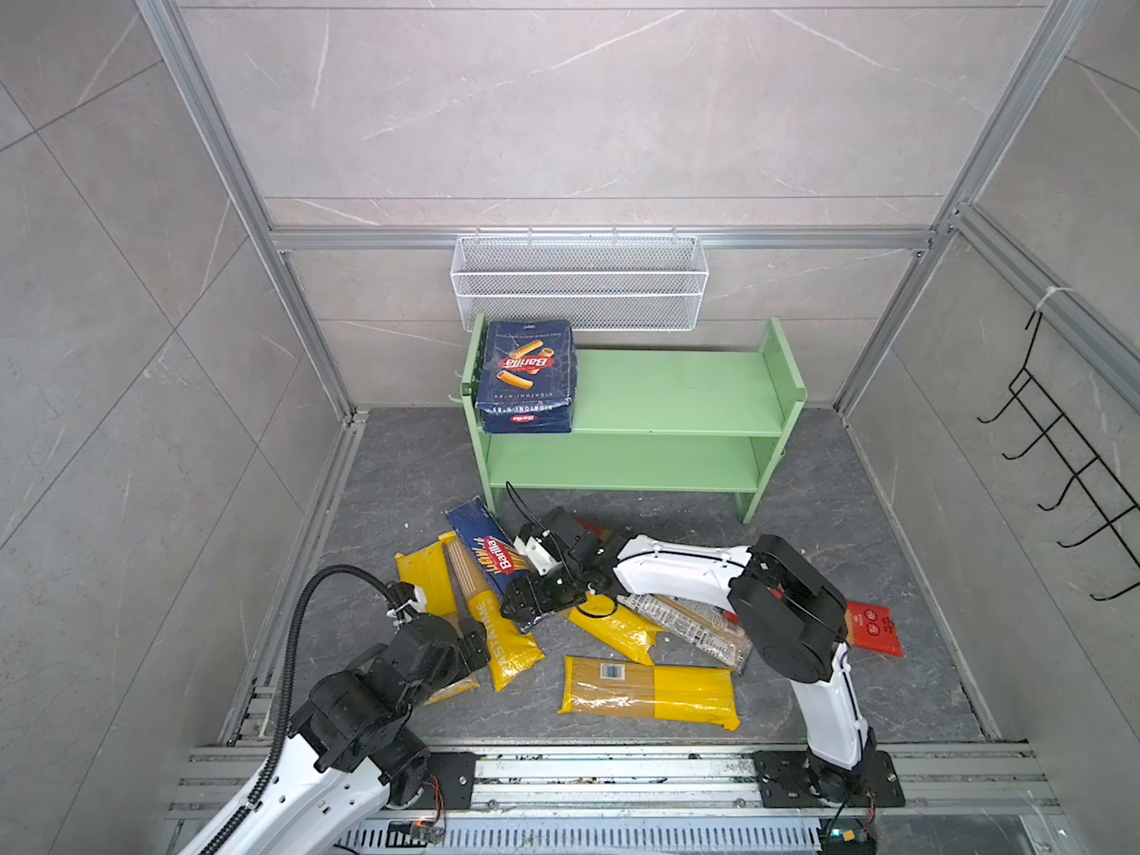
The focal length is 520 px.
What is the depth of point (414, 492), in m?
1.08
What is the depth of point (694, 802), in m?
0.74
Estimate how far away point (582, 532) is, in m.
0.74
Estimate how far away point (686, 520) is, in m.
1.04
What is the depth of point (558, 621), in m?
0.91
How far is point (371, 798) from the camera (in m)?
0.61
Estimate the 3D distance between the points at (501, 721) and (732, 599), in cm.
47.9
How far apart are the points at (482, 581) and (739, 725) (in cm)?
46.8
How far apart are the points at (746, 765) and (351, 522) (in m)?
0.81
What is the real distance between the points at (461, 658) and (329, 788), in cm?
20.2
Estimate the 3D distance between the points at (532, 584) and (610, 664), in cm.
19.1
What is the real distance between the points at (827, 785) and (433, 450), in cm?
90.3
